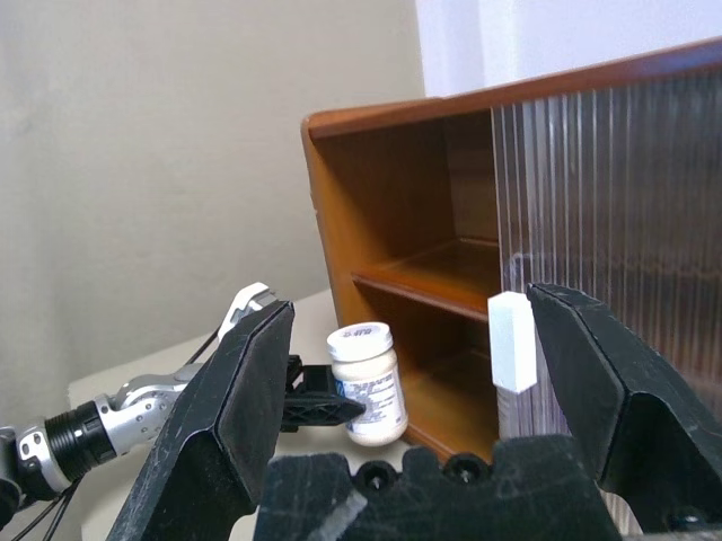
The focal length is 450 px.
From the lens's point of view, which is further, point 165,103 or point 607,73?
point 165,103

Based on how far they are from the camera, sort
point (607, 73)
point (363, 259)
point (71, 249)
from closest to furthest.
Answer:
point (607, 73), point (363, 259), point (71, 249)

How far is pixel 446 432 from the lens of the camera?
0.374m

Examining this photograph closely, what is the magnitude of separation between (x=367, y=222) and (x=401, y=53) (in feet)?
2.044

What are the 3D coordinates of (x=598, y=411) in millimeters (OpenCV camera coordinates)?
(41, 24, 74)

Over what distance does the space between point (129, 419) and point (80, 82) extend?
55.7 cm

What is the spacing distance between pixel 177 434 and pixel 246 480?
1.6 centimetres

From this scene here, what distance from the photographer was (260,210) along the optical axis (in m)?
0.810

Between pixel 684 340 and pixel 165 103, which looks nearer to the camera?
pixel 684 340

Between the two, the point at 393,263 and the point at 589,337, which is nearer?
the point at 589,337

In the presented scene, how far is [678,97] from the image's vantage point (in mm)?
173

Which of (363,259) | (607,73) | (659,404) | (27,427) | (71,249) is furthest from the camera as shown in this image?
(71,249)

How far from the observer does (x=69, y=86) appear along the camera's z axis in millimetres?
641

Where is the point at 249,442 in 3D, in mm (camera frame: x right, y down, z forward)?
(-19, 30, 78)

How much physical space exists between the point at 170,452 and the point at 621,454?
0.070 meters

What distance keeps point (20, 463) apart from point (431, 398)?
329 millimetres

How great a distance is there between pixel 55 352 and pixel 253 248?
0.353 metres

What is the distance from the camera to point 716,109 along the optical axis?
0.167 metres

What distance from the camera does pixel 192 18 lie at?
2.307ft

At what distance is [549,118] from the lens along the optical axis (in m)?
0.215

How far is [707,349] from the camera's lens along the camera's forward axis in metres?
0.190

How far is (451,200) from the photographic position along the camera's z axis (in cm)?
48.4

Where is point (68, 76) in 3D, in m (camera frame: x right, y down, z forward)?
(-0.420, -0.286, 0.638)
